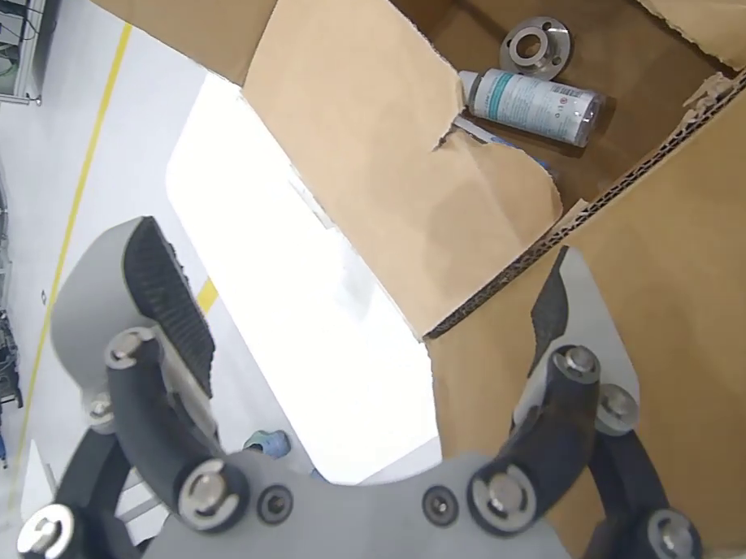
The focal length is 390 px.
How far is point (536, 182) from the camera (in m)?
0.182
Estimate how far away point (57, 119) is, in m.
2.717
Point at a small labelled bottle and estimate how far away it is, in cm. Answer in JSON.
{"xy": [534, 106], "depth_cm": 28.9}
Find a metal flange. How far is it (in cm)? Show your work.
Location: (537, 44)
Edges: (503, 39), (570, 53)
Span in the image = √((570 − 503)² + (53 − 39)²) = 68 px
Actual span ≈ 5.5 cm
Distance from the camera = focal length × actual span / span in the image = 390 × 5.5 / 68 = 31.5 cm
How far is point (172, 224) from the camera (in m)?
1.874
